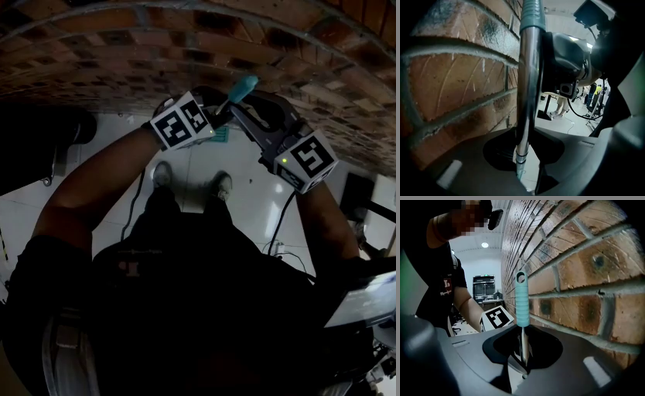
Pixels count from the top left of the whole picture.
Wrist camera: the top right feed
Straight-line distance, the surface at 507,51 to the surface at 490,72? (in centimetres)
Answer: 5.3 cm
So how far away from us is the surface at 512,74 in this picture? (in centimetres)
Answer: 12.0 cm
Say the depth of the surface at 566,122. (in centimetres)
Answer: 133.7 cm
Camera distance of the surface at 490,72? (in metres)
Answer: 0.067 m
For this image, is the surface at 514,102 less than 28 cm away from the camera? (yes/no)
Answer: yes
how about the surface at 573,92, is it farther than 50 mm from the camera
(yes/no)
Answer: yes
